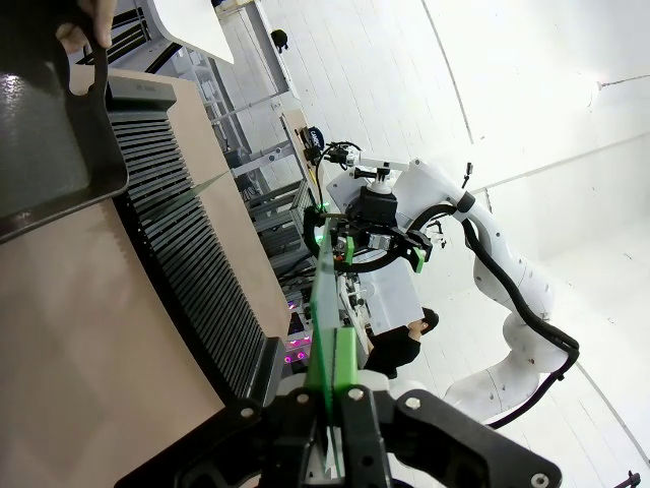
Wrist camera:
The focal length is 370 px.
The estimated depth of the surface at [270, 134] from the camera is 379 cm.
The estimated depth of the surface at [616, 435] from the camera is 194 cm.
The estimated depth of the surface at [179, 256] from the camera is 44 cm.
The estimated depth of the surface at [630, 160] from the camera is 371 cm.
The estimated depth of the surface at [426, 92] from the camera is 369 cm.
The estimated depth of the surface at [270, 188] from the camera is 378 cm.
